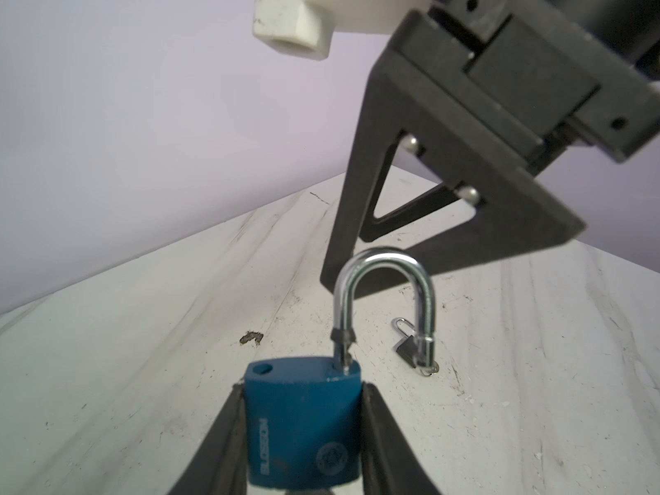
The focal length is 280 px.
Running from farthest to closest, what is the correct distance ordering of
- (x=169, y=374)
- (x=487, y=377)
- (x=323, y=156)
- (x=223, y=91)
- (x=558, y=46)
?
(x=323, y=156), (x=223, y=91), (x=487, y=377), (x=169, y=374), (x=558, y=46)

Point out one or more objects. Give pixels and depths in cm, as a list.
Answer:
- round emblem (331,459): 8.5 cm
- blue padlock (303,424): 8.3 cm

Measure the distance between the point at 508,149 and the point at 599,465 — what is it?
1.230 ft

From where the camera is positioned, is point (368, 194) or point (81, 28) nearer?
point (368, 194)

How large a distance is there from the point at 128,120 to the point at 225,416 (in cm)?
49.5

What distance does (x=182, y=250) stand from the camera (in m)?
0.502

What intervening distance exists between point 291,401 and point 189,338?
347 mm

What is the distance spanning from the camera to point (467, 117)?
7.3 cm

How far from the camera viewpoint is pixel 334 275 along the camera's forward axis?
11.7 centimetres

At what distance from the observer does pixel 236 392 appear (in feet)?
0.281

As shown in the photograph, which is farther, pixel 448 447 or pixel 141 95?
pixel 141 95

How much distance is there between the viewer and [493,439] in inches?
11.92

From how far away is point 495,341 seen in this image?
39.0 cm

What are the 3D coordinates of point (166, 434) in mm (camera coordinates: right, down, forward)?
(-173, 185, 283)

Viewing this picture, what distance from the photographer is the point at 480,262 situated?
9.0 cm

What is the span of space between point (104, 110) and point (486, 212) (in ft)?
1.693

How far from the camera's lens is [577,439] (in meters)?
0.309

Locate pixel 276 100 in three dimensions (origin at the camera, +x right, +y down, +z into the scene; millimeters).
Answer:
(-112, -284, 563)
